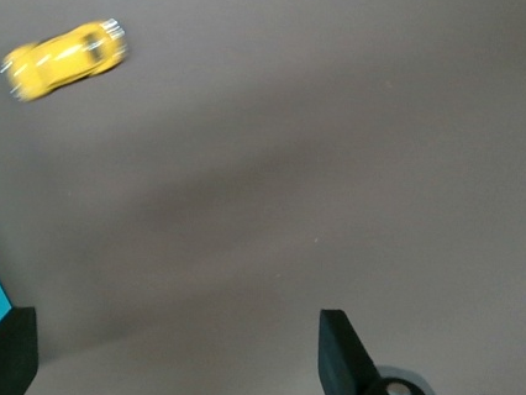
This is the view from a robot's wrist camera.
Question: How far from the tips of my gripper is the car seen at (66,61), in cm? Leave out the unit.
Answer: 34.7

